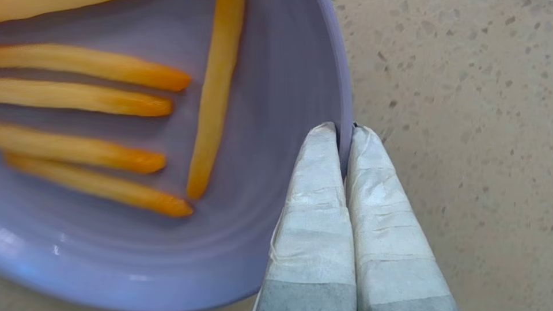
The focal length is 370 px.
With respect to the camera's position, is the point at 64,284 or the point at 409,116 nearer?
the point at 409,116

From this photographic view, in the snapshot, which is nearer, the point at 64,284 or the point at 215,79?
the point at 215,79

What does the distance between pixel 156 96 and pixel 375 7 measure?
9.7 cm

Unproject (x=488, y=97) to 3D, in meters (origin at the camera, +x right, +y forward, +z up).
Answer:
(0.088, 0.146, 0.024)

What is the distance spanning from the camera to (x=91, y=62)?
155 mm

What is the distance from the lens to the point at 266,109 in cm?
15.9

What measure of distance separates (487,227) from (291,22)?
0.14m

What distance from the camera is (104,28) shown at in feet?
0.50

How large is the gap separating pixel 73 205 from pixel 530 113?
0.22 meters

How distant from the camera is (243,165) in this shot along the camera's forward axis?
0.570ft

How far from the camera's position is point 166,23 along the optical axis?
14.9 centimetres

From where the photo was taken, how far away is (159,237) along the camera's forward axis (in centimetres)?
19.9

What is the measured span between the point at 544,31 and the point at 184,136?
152 mm

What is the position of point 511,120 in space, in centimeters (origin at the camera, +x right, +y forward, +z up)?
(10.0, 15.0, 1.5)

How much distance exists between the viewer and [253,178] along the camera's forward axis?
0.18 metres

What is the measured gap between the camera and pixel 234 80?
0.515 ft

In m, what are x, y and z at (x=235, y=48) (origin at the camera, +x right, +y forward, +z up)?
(-0.016, 0.148, 0.042)

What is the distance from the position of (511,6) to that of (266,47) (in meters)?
0.09

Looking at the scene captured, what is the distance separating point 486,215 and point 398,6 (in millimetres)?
113

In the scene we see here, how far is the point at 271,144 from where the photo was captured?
0.17m
